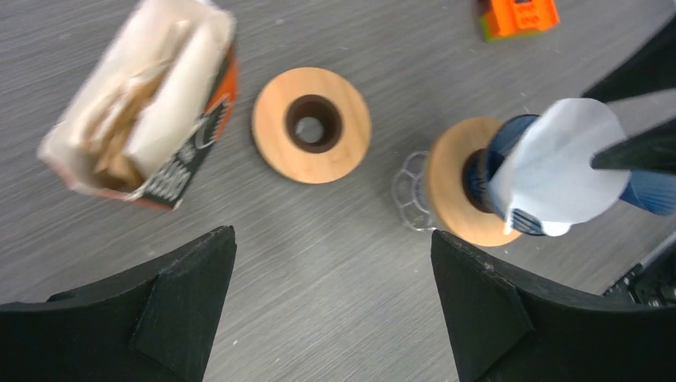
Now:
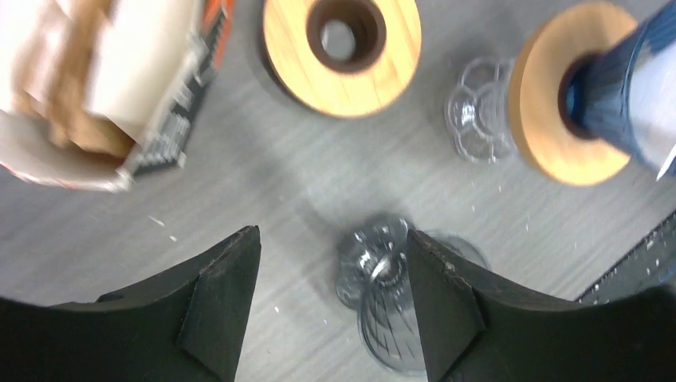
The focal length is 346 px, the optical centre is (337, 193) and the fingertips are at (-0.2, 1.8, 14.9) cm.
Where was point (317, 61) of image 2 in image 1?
[289, 142]
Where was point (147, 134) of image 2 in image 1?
[158, 168]
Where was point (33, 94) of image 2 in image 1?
[94, 141]
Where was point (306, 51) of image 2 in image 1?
[281, 134]
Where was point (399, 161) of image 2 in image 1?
[352, 225]
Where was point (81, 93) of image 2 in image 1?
[123, 142]
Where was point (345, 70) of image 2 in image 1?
[309, 149]
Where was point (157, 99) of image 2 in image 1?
[169, 151]
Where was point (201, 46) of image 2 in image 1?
[203, 119]
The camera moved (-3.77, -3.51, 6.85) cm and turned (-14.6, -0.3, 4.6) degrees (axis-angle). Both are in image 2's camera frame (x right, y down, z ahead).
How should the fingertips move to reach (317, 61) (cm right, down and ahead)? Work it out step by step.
In image 1: (289, 142)
Lens distortion: small
Corrected for the turn = (289, 142) rotated by (14.6, 0.3, -4.6) degrees = (279, 51)
Parallax in x = 279 - 317 = -38 px
Pixels from centre = 279 - 337 = -58 px
Depth = (focal length * move right - pixels from centre * move ahead) / parallax = (346 * (-3.77) - (-58) * 6.85) / (-38) = (-1304.42 - (-397.3)) / (-38) = -907.12 / (-38) = 23.9 cm
Right of the camera = (x - centre x) * depth / focal length = (317 - 337) * 23.9 / 346 = -1.4 cm
Down from the camera = (y - centre y) * depth / focal length = (61 - 193) * 23.9 / 346 = -9.1 cm
Offset = (right, down, depth) - fingertips = (-1.4, -9.1, 23.9) - (-0.2, 1.8, 14.9) = (-1.2, -10.9, 9.0) cm
If I closed now, would that point be between the fingertips? no
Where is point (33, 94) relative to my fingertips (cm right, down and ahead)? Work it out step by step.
In image 1: (94, 141)
Lens distortion: small
Corrected for the turn = (94, 141) rotated by (14.6, 0.3, -4.6) degrees = (73, 67)
Parallax in x = 73 - 33 = 40 px
Pixels from centre = 73 - 337 = -264 px
Depth = (focal length * move right - pixels from centre * move ahead) / parallax = (346 * (-3.77) - (-264) * 6.85) / 40 = (-1304.42 - (-1808.4)) / 40 = 503.98 / 40 = 12.6 cm
Right of the camera: about -11.2 cm
Down from the camera: about -3.6 cm
Offset = (right, down, depth) - fingertips = (-11.2, -3.6, 12.6) - (-0.2, 1.8, 14.9) = (-11.0, -5.4, -2.3) cm
If I closed now, would that point be between the fingertips? no
